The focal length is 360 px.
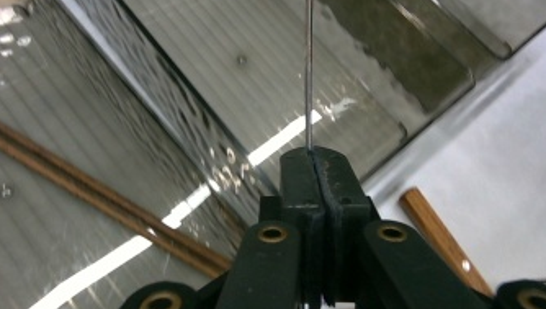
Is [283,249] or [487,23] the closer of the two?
[283,249]

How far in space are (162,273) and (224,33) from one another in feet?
0.62

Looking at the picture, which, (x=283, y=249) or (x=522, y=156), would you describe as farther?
(x=522, y=156)

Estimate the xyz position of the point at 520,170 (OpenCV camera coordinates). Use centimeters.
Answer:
(21.0, 1.4, 29.4)

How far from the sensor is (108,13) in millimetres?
216

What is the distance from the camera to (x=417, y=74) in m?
0.25

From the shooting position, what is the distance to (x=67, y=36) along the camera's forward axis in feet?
0.68

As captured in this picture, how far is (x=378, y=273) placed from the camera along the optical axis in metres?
0.06

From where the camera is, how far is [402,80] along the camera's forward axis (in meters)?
0.27

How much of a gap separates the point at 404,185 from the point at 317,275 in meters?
0.20

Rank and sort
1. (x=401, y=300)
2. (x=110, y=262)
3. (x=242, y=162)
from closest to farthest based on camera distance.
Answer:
(x=401, y=300) → (x=242, y=162) → (x=110, y=262)

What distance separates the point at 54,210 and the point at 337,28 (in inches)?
9.40

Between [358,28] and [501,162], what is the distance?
165mm

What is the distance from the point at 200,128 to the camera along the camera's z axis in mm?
192

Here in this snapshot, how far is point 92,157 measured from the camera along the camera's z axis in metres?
0.23

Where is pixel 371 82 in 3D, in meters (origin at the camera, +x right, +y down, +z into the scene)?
(0.082, -0.060, 0.291)

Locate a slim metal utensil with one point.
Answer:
(309, 54)

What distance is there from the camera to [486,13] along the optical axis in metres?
0.36
